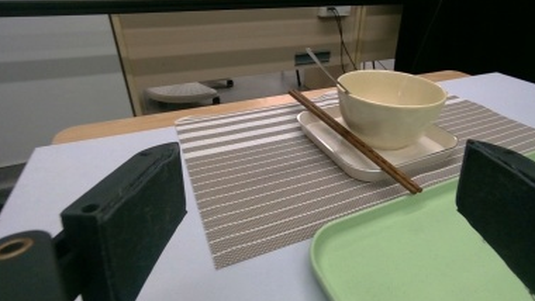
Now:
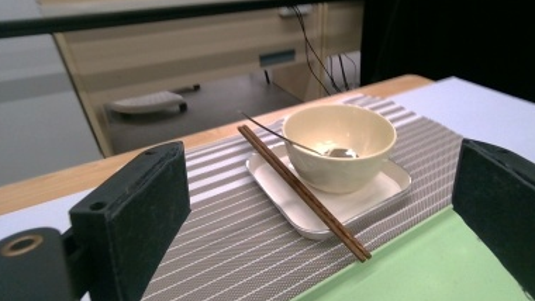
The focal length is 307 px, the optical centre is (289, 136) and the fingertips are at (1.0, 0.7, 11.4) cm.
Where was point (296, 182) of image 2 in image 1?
[347, 132]
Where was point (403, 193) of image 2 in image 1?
[450, 151]
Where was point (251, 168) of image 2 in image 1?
[302, 122]
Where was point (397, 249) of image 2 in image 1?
[445, 193]
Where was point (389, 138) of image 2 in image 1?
[439, 96]
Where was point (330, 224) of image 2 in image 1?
[381, 164]
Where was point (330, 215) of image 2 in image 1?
[381, 158]
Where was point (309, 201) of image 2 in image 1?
[360, 147]
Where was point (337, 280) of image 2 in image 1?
[388, 208]
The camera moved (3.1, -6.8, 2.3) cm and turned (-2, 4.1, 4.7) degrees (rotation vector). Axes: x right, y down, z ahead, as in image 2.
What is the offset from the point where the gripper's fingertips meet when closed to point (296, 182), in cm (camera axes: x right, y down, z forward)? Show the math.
In image 1: (347, 132)
Lens distortion: small
With the camera's turn undone = (347, 132) rotated by (2, -4.1, -4.7) degrees = (324, 118)
Parallax in y = 118 − 182 = -64 px
Pixels from centre = 118 − 136 = -18 px
Depth = (focal length × move down − pixels from centre × move ahead) / parallax = (307 × (-6.8) − (-18) × 2.3) / (-64) = (-2087.6 − (-41.4)) / (-64) = -2046.2 / (-64) = 32.0 cm
Right of the camera = (x − centre x) × depth / focal length = (296 − 289) × 32.0 / 307 = 0.7 cm
Down from the camera = (y − centre y) × depth / focal length = (182 − 136) × 32.0 / 307 = 4.8 cm
Offset = (right, down, depth) − fingertips = (0.7, 4.8, 32.0) − (1.0, 0.7, 11.4) = (-0.3, 4.1, 20.6) cm
Between the fingers? no
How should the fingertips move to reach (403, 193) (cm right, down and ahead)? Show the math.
In image 1: (450, 151)
Lens distortion: small
With the camera's turn undone = (450, 151) rotated by (2, -4.1, -4.7) degrees = (423, 128)
Parallax in y = 128 − 193 = -65 px
Pixels from centre = 128 − 136 = -8 px
Depth = (focal length × move down − pixels from centre × move ahead) / parallax = (307 × (-6.8) − (-8) × 2.3) / (-65) = (-2087.6 − (-18.4)) / (-65) = -2069.2 / (-65) = 31.8 cm
Right of the camera = (x − centre x) × depth / focal length = (403 − 289) × 31.8 / 307 = 11.8 cm
Down from the camera = (y − centre y) × depth / focal length = (193 − 136) × 31.8 / 307 = 5.9 cm
Offset = (right, down, depth) − fingertips = (11.8, 5.9, 31.8) − (1.0, 0.7, 11.4) = (10.8, 5.2, 20.4) cm
Between the fingers? no
